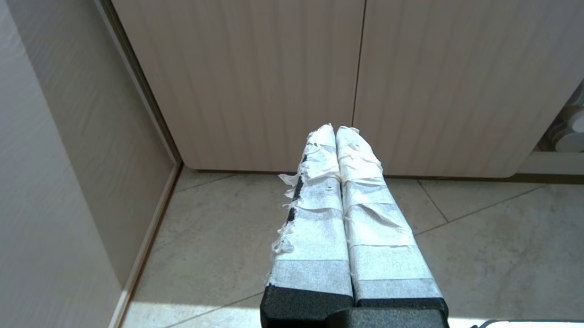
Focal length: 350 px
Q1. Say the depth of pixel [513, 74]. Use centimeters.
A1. 61.2

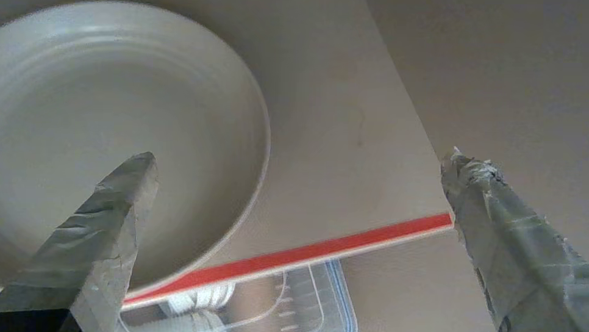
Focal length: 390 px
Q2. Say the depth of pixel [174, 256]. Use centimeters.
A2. 21.5

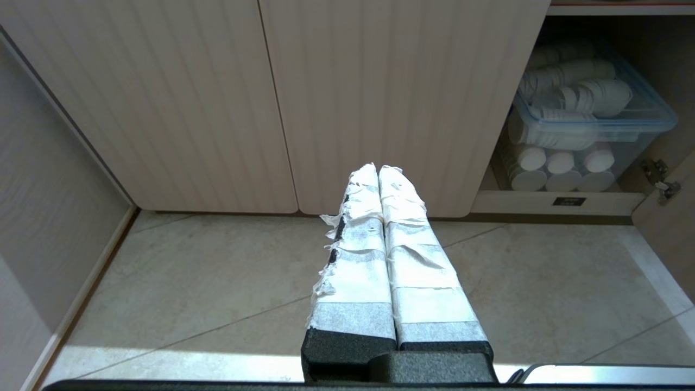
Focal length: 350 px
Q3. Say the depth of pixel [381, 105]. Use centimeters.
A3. 63.3

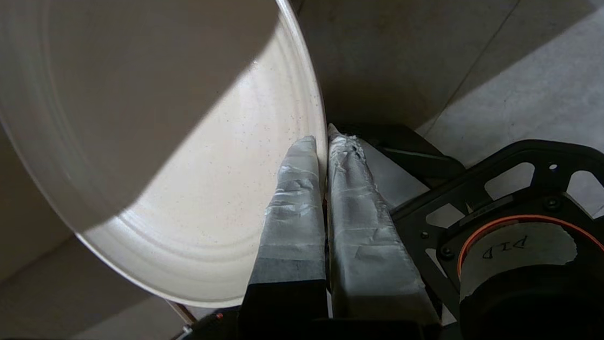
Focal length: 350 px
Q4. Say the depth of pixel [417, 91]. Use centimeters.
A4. 66.8

